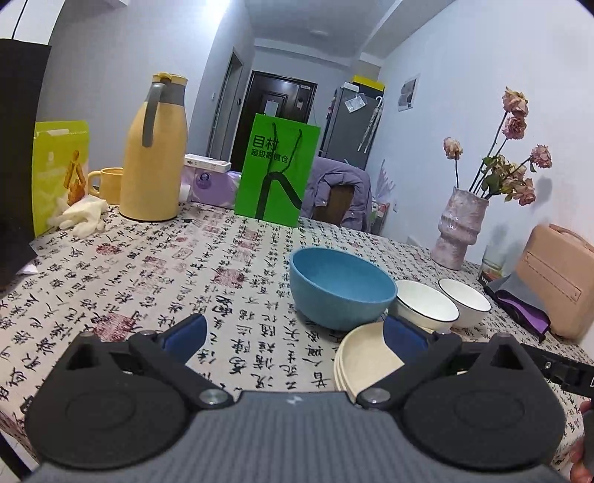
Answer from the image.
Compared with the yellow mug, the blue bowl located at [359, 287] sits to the right in the photo.
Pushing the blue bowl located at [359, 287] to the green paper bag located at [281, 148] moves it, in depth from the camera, farther
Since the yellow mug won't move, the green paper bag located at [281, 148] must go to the left in the image to meet it.
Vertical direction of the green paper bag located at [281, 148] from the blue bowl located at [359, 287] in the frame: up
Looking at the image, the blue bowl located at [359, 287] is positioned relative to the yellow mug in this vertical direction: down.
